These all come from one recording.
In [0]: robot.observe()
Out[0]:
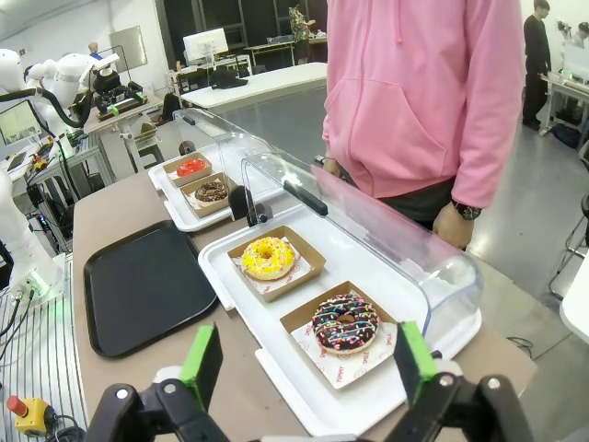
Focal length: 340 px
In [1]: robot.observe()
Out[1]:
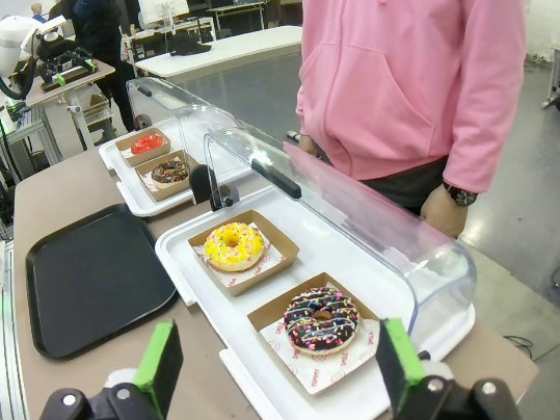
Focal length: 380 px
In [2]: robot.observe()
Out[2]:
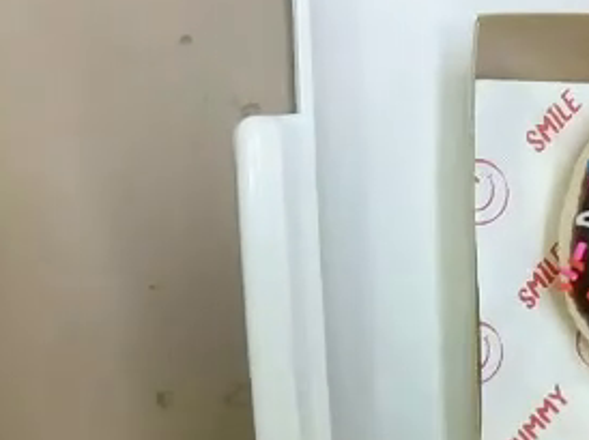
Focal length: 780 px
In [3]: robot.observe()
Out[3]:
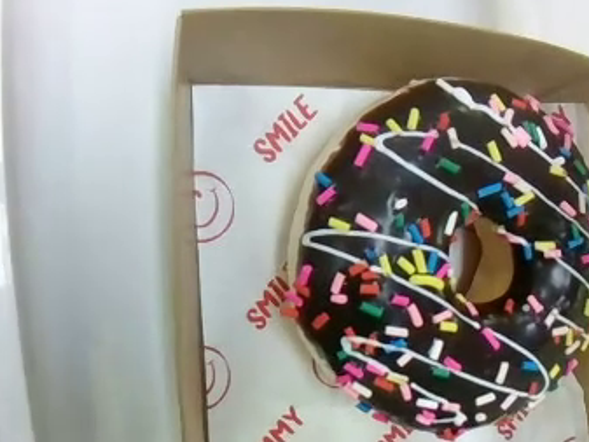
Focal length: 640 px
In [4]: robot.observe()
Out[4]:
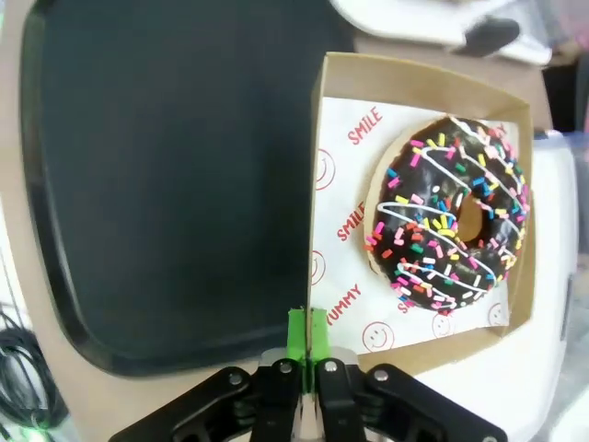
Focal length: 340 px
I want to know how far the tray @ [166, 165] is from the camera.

The tray @ [166, 165] appears at a camera distance of 22.2 centimeters.

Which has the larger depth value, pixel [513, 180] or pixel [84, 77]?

Comparing pixel [84, 77] and pixel [513, 180], the more distant object is pixel [84, 77].

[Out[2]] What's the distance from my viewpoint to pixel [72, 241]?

Relative to the camera, pixel [72, 241] sits at a depth of 20.2 centimeters.

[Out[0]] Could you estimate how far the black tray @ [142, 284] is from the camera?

The distance from the camera to the black tray @ [142, 284] comes out to 65.8 centimeters.

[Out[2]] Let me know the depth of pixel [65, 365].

The estimated depth of pixel [65, 365] from the camera is 20.3 centimeters.

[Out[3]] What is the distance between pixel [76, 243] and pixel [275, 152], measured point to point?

distance from pixel [76, 243] to pixel [275, 152] is roughly 5.9 centimeters

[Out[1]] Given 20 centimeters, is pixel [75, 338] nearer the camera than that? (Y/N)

N

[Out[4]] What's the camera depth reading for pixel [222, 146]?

Looking through the camera, pixel [222, 146] is about 22.3 centimeters away.

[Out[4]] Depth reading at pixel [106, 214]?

Relative to the camera, pixel [106, 214] sits at a depth of 22.1 centimeters.

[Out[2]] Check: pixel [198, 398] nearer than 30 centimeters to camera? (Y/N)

Y

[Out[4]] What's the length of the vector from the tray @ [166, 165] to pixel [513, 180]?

distance from the tray @ [166, 165] to pixel [513, 180] is roughly 21.3 centimeters

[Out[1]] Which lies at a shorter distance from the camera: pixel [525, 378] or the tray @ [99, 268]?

Between pixel [525, 378] and the tray @ [99, 268], the one that comes first in depth is pixel [525, 378].

